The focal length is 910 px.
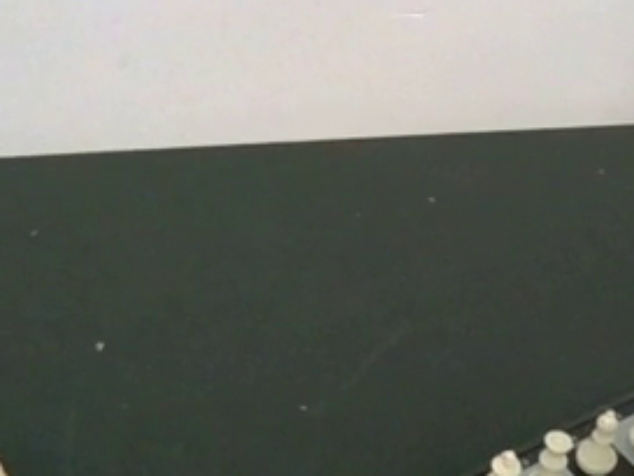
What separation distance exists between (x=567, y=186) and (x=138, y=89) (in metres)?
0.315

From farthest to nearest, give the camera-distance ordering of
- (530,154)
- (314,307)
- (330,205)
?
(530,154)
(330,205)
(314,307)

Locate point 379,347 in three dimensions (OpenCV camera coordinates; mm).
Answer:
(37, 63, 520)

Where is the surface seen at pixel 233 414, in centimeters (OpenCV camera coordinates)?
(-4.3, 9.3, 47.8)

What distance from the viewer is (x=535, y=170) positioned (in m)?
0.670

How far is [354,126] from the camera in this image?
2.375 ft

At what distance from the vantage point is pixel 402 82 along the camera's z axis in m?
0.707

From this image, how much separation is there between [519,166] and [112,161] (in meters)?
0.292

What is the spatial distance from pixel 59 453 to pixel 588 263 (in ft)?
1.133

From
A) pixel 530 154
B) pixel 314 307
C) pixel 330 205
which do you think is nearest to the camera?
pixel 314 307

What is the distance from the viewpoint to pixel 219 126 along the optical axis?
70.6 centimetres

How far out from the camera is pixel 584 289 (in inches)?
22.27

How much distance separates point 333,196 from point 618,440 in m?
0.272

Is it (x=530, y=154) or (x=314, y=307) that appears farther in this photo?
(x=530, y=154)

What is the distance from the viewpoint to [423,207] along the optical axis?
62.9 centimetres

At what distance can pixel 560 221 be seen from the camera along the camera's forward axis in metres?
0.621

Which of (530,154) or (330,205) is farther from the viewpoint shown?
(530,154)

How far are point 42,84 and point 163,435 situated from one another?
30.4cm

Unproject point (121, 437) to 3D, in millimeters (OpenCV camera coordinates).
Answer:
(-99, 102, 466)

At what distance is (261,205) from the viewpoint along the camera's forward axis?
24.63 inches

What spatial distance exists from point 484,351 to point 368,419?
8.7 cm

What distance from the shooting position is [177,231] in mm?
602
